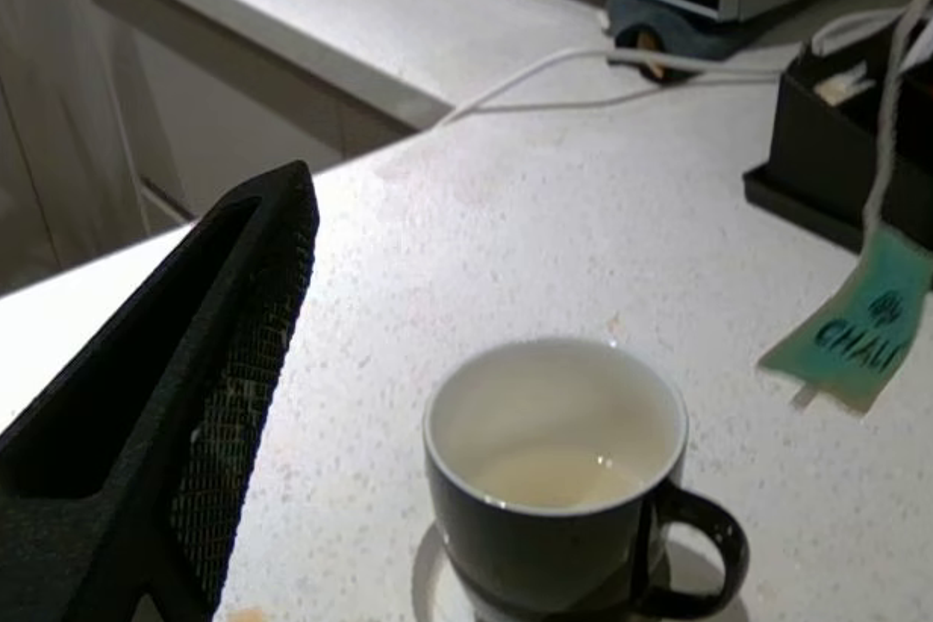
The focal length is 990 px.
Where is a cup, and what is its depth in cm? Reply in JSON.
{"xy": [558, 418], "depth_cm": 37.9}
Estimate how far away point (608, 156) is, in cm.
68.5
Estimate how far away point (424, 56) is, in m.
0.823
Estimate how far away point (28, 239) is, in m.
1.564
